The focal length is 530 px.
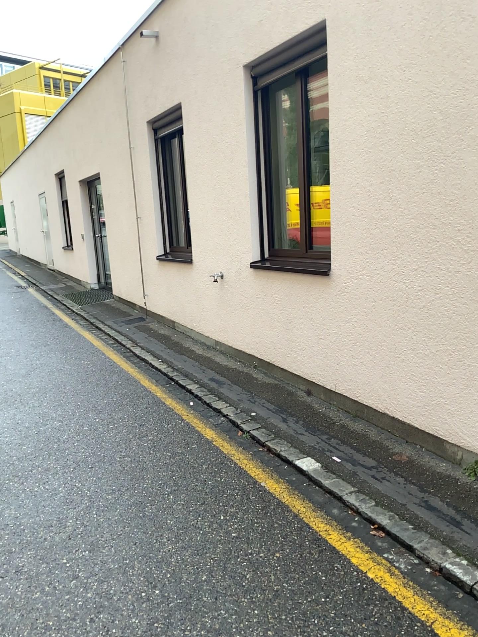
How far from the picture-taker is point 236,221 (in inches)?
194

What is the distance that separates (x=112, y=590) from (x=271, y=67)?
3867mm

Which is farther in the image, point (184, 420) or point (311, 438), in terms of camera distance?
point (184, 420)

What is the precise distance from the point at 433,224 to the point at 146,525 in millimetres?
2245

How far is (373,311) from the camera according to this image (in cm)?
355

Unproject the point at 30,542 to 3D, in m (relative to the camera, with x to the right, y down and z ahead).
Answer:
(-1.01, 1.12, 2.56)

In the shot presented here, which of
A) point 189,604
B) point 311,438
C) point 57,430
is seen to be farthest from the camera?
point 57,430

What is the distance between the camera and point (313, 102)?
4270 mm

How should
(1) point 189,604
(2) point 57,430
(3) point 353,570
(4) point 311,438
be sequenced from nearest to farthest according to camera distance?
(1) point 189,604
(3) point 353,570
(4) point 311,438
(2) point 57,430

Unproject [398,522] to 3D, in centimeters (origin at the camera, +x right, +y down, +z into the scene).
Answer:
(79, 104, 261)

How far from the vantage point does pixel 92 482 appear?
10.2 ft

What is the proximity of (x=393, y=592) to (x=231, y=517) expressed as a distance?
88 cm

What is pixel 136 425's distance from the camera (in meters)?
3.93

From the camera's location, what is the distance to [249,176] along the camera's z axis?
472cm

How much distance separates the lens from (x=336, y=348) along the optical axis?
13.0ft

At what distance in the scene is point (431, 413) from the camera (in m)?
3.24

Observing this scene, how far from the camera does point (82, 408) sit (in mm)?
4246

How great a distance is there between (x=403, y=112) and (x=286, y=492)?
2.29 m

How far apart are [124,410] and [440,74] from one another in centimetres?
318

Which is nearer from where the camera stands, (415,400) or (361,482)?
(361,482)

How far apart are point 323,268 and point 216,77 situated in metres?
2.20

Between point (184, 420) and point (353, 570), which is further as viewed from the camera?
point (184, 420)

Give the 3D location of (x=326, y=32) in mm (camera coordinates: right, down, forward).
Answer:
(598, -1895, 3590)
